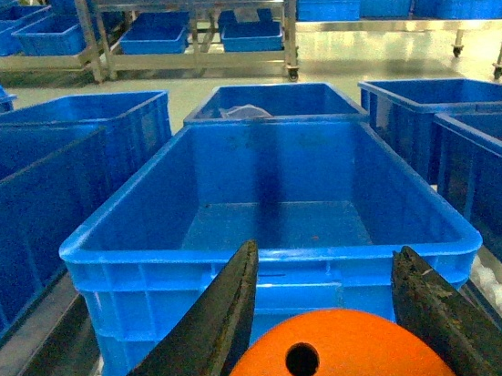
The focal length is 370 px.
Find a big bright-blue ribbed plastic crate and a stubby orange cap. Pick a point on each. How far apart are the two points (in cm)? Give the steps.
Big bright-blue ribbed plastic crate: pixel (274, 255), depth: about 26.9 cm
Stubby orange cap: pixel (333, 345), depth: about 6.4 cm
Offset across the image: about 3.6 cm
Depth offset = 26.9 - 6.4 = 20.5 cm
Total distance = sqrt(offset across the image^2 + depth offset^2) = sqrt(3.6^2 + 20.5^2) = 20.8 cm
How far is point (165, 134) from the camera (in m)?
1.065
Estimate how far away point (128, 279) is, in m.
0.278
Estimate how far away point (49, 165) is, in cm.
51.5
